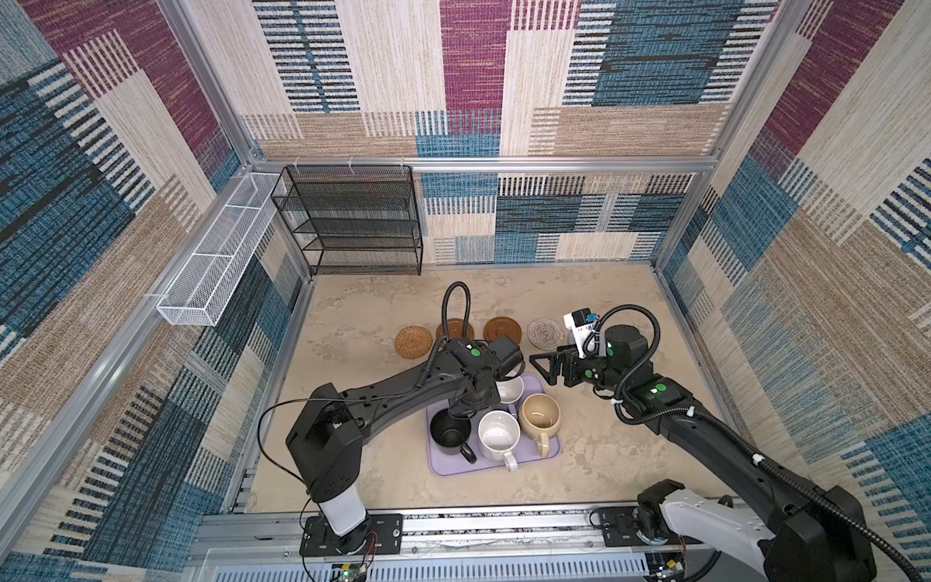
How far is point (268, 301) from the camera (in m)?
1.041
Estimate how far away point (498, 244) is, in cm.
120.9
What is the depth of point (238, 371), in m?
0.892
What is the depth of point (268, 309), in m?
1.040
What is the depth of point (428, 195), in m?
1.066
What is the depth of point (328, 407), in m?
0.488
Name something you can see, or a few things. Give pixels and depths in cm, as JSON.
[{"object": "black wire mesh shelf", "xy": [342, 217], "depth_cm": 111.1}, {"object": "beige mug", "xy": [539, 413], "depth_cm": 89.3}, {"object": "white mug", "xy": [499, 431], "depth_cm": 86.6}, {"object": "white wire mesh basket", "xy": [207, 279], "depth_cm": 73.8}]
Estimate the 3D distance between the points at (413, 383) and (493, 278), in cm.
73.1
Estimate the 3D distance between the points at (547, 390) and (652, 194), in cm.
64.6
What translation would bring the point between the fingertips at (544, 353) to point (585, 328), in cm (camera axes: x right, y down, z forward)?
6.2, -6.2, -9.2
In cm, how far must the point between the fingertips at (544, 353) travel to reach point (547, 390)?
18.2
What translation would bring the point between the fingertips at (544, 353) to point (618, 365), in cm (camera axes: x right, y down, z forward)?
9.4, -0.4, -17.0
